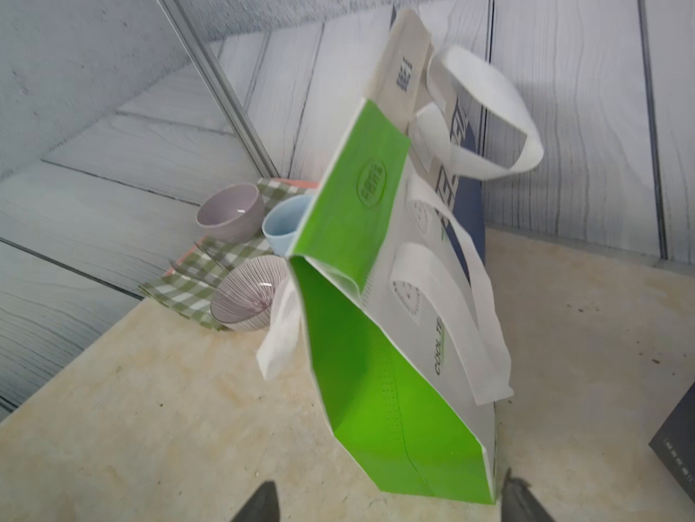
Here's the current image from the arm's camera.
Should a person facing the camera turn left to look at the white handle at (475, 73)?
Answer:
Yes
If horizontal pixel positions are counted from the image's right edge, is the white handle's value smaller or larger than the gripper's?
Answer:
Smaller
